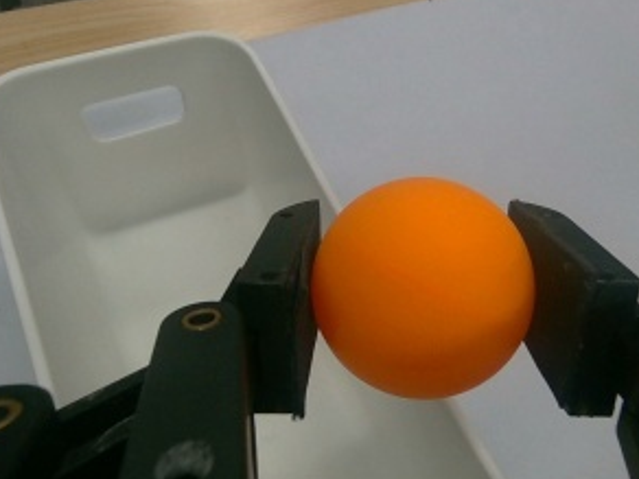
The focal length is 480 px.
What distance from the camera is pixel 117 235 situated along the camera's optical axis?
255 mm

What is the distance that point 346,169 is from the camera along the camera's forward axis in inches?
11.36

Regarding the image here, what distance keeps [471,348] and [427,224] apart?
0.076 ft

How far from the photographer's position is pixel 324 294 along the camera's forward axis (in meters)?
0.09

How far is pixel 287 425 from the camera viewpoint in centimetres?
21.8

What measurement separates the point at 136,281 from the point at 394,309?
0.19 metres

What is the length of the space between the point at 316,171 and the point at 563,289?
10.2cm

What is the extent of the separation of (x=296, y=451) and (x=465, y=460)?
9.7 cm

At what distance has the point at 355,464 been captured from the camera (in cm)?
21.2

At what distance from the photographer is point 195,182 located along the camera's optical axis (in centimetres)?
25.5

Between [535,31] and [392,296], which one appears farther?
[535,31]

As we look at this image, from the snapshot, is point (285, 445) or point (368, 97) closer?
point (285, 445)

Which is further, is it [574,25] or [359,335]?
[574,25]

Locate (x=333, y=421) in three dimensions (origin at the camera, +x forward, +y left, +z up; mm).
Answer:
(219, -7, -83)

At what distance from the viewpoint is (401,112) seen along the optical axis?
1.024 ft

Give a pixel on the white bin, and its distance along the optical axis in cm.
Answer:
(121, 191), 24.2 cm

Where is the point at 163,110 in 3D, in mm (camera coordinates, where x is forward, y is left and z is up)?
(300, 95, 79)

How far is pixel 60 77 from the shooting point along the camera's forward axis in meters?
0.19
